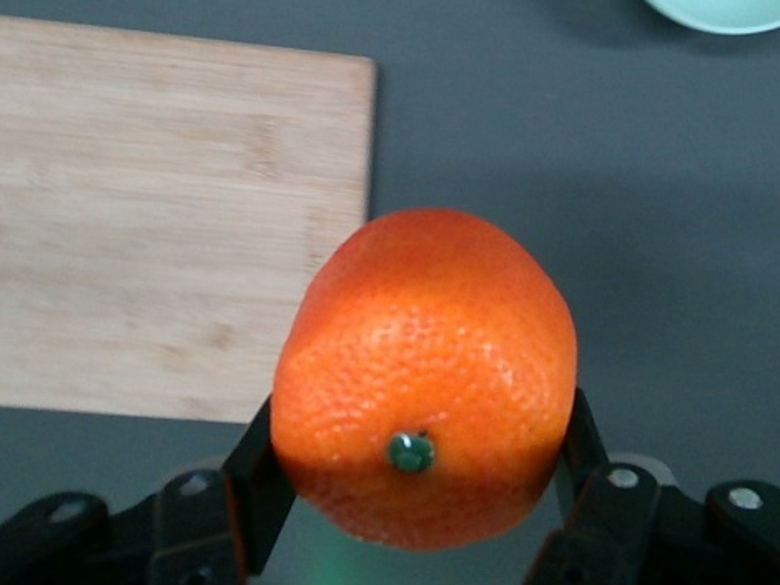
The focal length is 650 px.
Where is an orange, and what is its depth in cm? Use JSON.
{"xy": [424, 383], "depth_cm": 11.4}
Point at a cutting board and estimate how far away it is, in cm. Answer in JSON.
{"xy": [143, 191], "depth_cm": 36.2}
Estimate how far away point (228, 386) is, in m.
0.41
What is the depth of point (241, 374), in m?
0.40
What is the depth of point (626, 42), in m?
0.36
